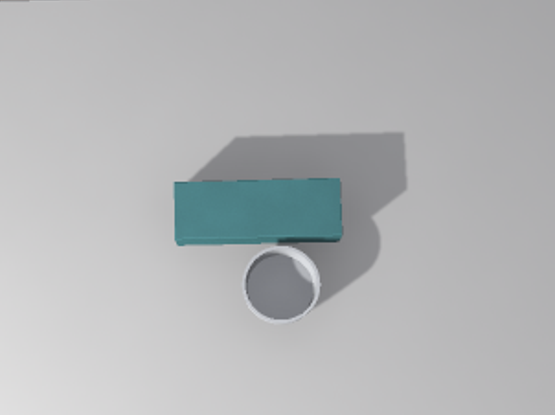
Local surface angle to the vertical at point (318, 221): 90°
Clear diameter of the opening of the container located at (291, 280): 3.3cm
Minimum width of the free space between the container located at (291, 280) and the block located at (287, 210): 0.4cm
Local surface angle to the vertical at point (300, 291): 89°
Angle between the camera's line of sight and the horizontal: 77°
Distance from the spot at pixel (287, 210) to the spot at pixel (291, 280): 3.4cm
